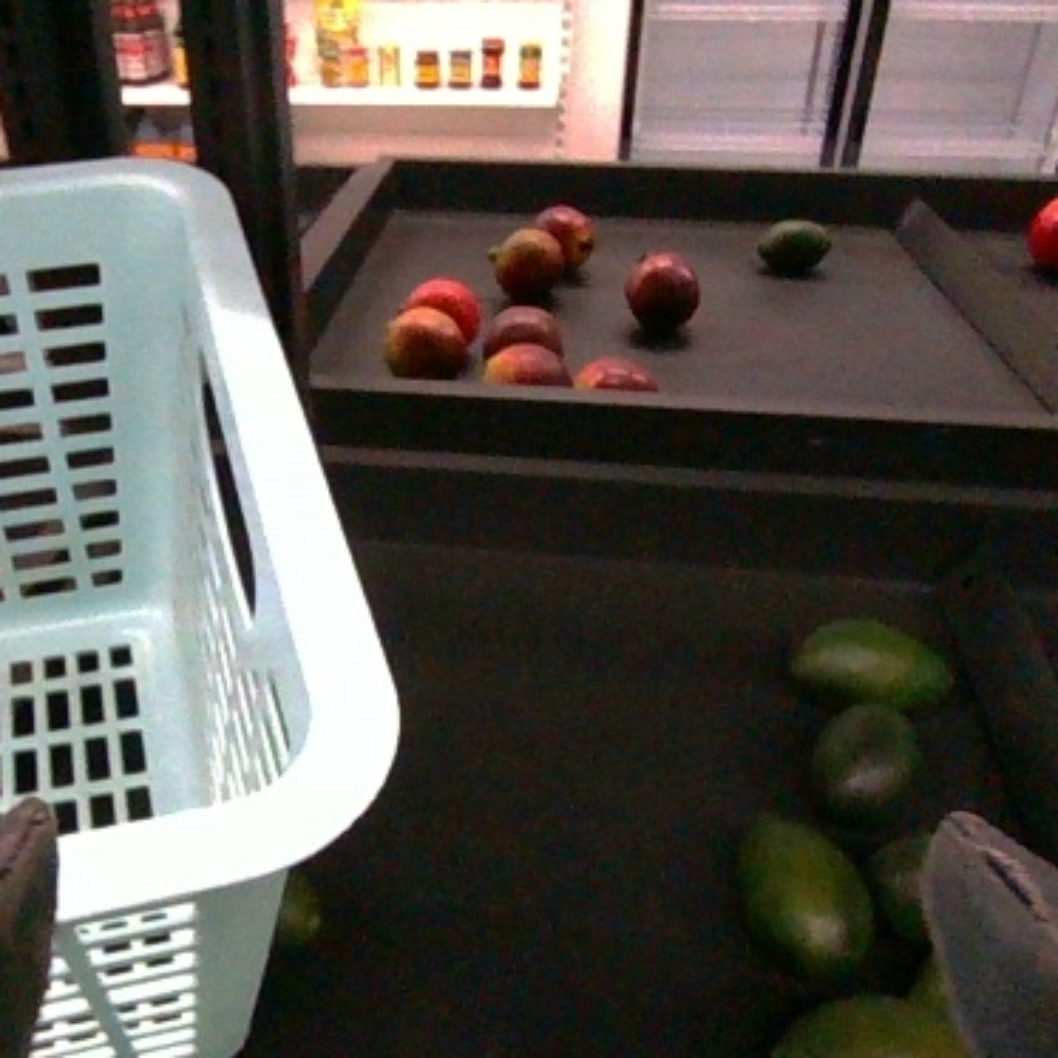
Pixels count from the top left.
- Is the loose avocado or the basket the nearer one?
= basket
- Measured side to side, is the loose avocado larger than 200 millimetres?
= no
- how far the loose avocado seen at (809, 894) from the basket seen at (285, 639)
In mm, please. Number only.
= 390
